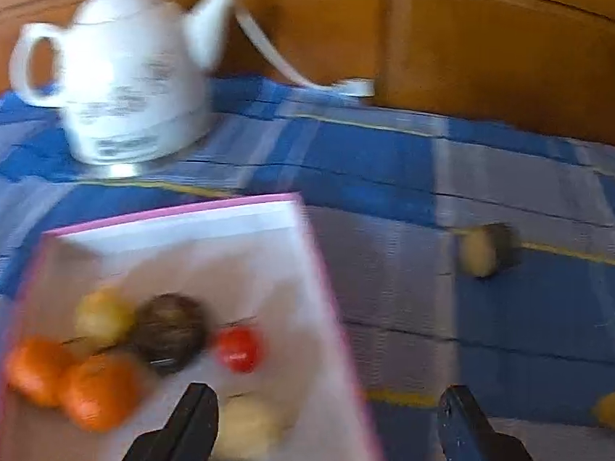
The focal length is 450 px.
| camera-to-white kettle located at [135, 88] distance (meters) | 0.338 |
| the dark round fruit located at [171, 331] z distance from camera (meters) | 0.230 |
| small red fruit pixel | [237, 348] |
